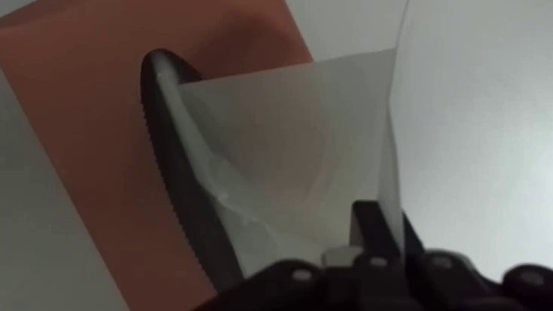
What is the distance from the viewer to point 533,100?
1.190ft

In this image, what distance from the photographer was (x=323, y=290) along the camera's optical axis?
12.0 cm

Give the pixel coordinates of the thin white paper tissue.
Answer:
(315, 138)

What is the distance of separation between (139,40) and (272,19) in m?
0.055

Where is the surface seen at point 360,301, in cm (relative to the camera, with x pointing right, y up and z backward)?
(1.6, -2.8, -10.3)

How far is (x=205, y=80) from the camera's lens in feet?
0.746

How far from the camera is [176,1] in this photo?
0.743 feet

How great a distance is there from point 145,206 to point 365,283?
0.135m

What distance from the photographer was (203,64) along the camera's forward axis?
0.747ft

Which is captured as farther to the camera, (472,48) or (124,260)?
(472,48)

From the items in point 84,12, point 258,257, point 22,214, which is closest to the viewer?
point 258,257

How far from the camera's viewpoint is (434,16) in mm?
359

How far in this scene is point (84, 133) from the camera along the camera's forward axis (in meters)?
0.228

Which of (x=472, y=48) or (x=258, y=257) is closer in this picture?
(x=258, y=257)

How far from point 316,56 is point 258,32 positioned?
133 mm

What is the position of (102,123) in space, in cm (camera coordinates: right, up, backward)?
(-7.1, 1.3, -22.8)

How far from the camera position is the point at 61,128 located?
0.228 m
